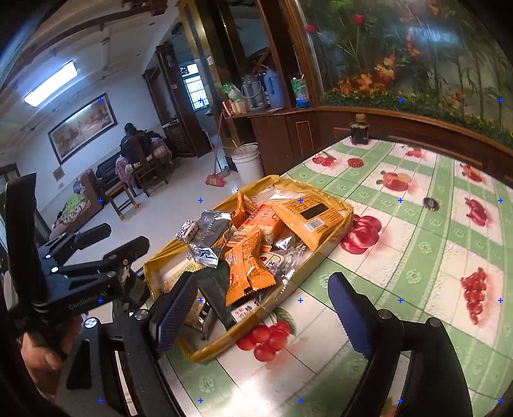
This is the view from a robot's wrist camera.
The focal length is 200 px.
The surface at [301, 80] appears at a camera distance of 46.5 inches.
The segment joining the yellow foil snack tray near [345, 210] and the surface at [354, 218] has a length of 1.4 inches.
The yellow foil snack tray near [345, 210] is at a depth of 11.1 inches.
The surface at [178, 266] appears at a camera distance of 12.1 inches.
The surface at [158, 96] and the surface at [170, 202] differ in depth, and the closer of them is the surface at [170, 202].
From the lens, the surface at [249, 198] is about 14.6 inches away.
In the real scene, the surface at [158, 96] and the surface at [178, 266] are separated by 198.6 inches, point to point.
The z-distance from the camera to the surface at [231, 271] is 8.5 inches.
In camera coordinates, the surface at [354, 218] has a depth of 11.8 inches.
